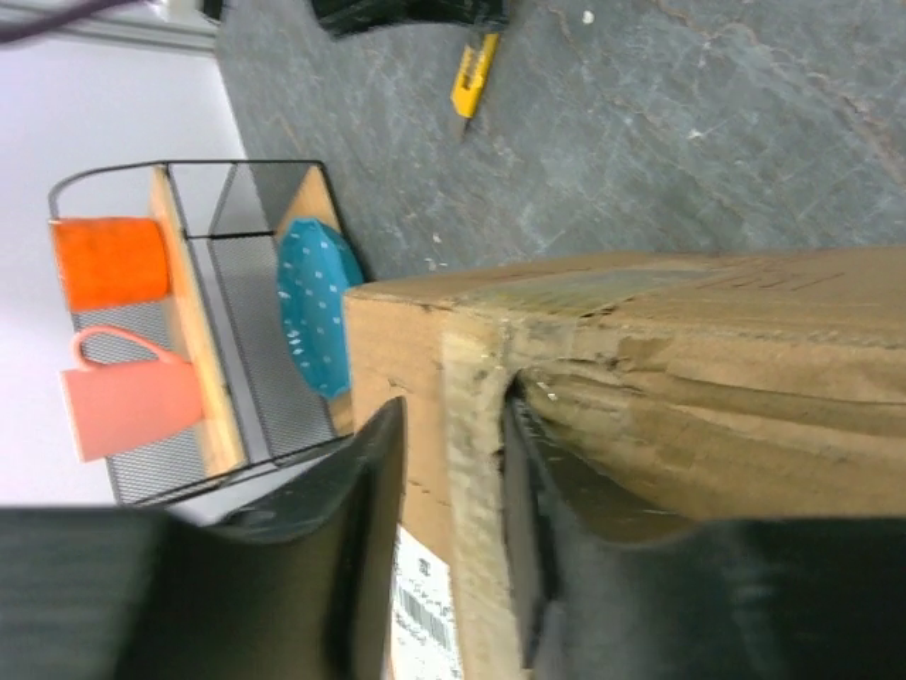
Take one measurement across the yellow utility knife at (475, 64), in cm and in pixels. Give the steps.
Real size ~ 5.7 cm
Edges: (459, 117), (485, 34)
Size in pixels = sqrt((485 - 459)**2 + (117 - 34)**2) = 87 px
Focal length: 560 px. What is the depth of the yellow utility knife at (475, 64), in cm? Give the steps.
Depth = focal length * real size / size in pixels = 560 * 5.7 / 87 = 36.7 cm
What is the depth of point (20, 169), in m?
0.668
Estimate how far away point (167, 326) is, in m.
0.591
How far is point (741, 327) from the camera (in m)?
0.091
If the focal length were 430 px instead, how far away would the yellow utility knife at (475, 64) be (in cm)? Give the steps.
Depth = focal length * real size / size in pixels = 430 * 5.7 / 87 = 28.2 cm
